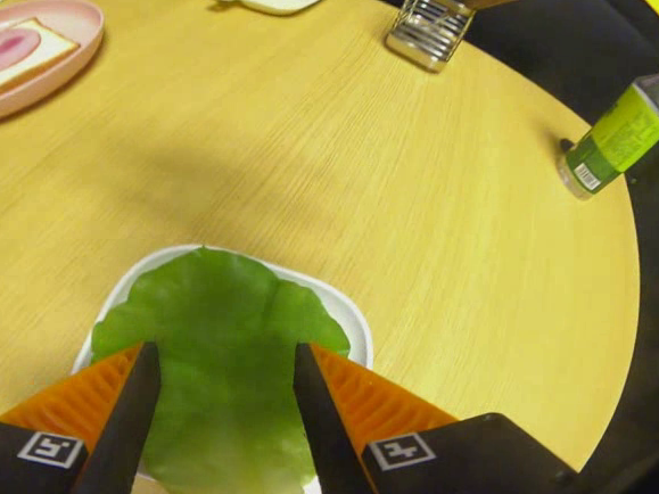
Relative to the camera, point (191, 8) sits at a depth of 32 centimeters.
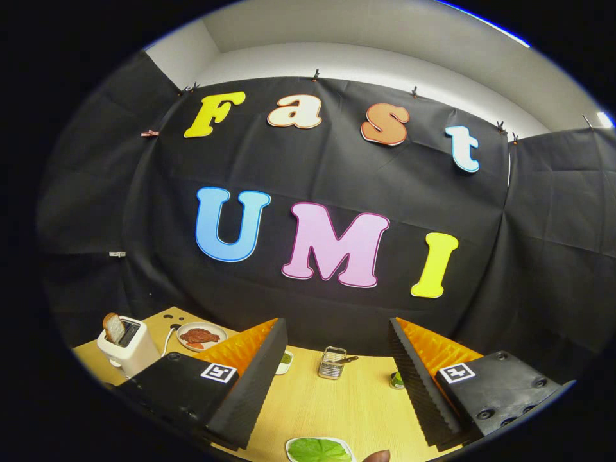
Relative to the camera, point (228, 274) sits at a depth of 77 centimeters.
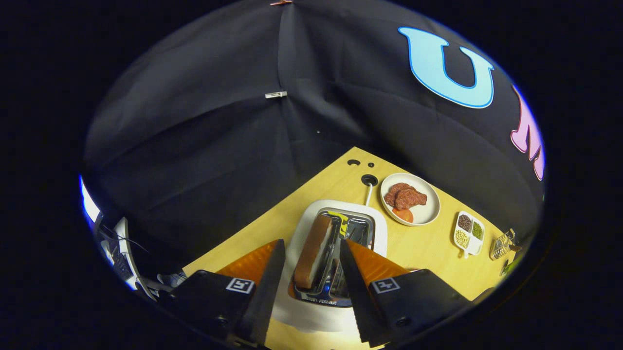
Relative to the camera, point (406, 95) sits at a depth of 36 centimeters.
